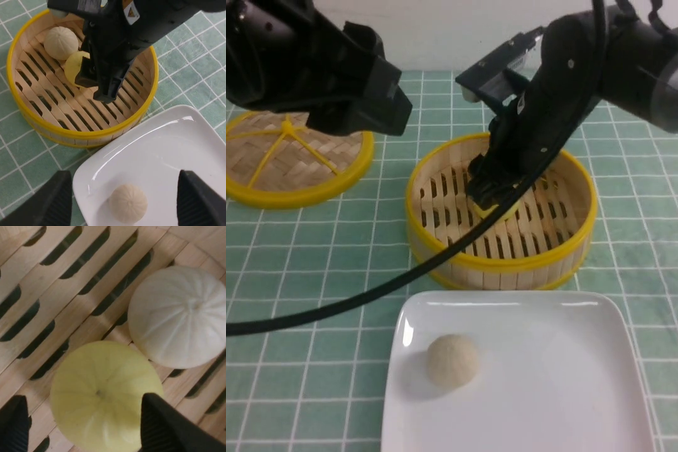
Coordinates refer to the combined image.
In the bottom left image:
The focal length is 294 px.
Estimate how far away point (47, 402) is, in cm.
16.6
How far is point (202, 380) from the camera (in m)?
0.17
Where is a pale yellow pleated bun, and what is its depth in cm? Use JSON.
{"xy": [104, 393], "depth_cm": 13.3}
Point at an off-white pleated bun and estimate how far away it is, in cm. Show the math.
Position in the image: (182, 315)
Edges: (171, 367), (191, 267)
Span in the image = sqrt((191 - 171)^2 + (367 - 267)^2) = 102 px
Physical span: about 5.1 cm
Depth = focal length * physical span / span in the image = 294 * 5.1 / 102 = 14.7 cm
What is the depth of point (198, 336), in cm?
13.8
